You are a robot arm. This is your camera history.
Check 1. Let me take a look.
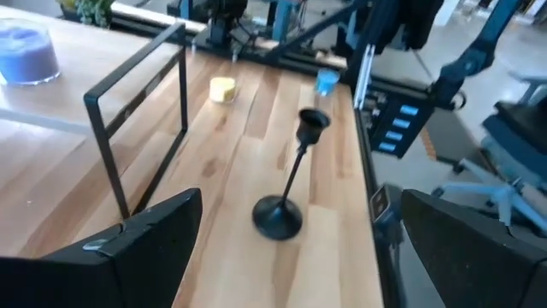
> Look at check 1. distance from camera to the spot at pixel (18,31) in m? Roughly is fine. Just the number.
0.25
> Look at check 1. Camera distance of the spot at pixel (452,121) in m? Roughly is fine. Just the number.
2.62
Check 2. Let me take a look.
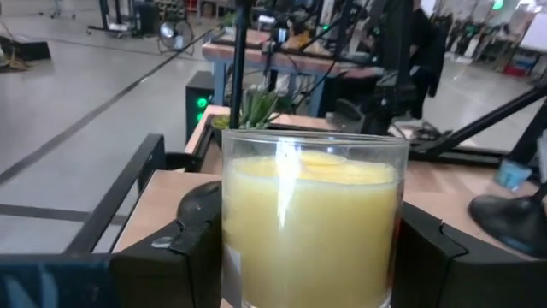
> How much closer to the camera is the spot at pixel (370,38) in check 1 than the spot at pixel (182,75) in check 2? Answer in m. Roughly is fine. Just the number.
3.02
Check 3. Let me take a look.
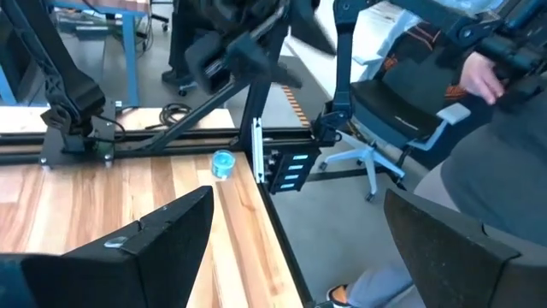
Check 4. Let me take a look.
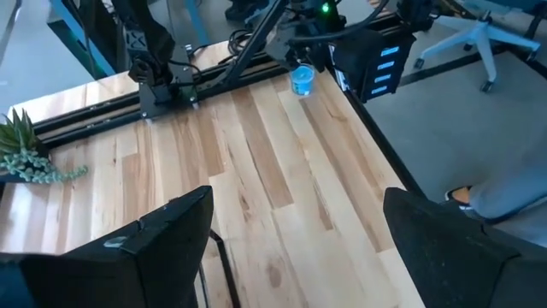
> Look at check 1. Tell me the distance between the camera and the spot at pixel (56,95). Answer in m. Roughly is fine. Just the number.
0.25
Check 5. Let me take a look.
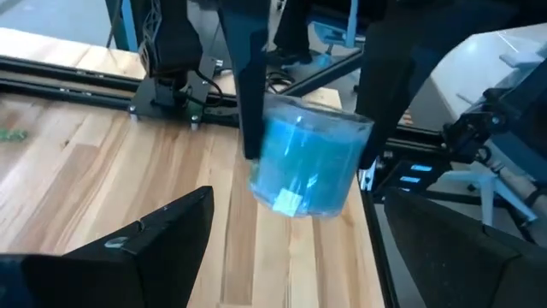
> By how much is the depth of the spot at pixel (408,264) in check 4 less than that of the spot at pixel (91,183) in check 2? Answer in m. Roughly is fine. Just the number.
1.56
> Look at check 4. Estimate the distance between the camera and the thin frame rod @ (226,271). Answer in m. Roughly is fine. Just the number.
0.42
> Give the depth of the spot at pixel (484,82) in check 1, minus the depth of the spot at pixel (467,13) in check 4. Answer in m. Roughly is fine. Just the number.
1.52
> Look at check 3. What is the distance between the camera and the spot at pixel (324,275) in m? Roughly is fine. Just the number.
1.48
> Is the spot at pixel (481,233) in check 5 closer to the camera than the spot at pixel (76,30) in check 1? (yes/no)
Yes
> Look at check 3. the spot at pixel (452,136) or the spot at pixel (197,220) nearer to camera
spot at pixel (197,220)
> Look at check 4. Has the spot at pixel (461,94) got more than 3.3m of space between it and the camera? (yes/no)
No
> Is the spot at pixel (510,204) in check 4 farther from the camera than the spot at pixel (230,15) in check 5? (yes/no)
Yes
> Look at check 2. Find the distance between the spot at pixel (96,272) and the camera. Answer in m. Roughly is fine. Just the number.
0.04
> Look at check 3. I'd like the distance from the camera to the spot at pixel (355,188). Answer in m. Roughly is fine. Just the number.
2.04
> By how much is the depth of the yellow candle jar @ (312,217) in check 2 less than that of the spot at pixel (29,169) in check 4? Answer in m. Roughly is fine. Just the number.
0.44
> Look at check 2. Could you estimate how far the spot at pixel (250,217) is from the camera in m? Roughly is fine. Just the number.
0.07
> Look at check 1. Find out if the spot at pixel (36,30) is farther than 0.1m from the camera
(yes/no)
Yes
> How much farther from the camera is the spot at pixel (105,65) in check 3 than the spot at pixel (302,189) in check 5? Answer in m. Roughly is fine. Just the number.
1.92
